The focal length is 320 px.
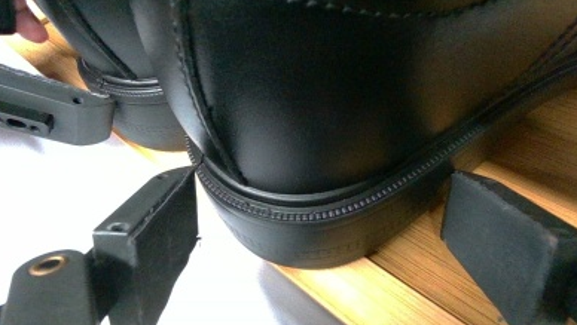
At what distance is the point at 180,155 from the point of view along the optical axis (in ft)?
0.49

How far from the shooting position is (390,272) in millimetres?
103

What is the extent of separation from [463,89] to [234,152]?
56mm

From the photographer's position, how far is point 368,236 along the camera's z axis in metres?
0.08

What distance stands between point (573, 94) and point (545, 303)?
0.11 meters

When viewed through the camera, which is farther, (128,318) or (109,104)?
(109,104)

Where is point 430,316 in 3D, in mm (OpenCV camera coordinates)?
(41, 45, 93)

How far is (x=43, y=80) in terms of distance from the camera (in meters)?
0.11

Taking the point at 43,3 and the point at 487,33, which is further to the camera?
the point at 43,3

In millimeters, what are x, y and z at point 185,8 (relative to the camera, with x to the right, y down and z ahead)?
(-17, -25, 53)

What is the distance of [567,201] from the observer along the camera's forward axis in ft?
0.35

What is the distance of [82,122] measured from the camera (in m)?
0.12

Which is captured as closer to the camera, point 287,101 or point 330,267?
point 287,101

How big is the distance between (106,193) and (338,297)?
115 millimetres

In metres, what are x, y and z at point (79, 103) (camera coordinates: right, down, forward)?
(-0.075, -0.022, 0.116)

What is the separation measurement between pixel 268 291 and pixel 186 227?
0.149ft

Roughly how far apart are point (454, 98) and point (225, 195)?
0.202 ft

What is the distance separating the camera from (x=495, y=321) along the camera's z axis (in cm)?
9.2

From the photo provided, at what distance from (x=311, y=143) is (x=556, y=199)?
9.4 cm

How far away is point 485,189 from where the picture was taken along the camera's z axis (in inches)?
2.89

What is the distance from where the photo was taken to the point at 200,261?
123 mm
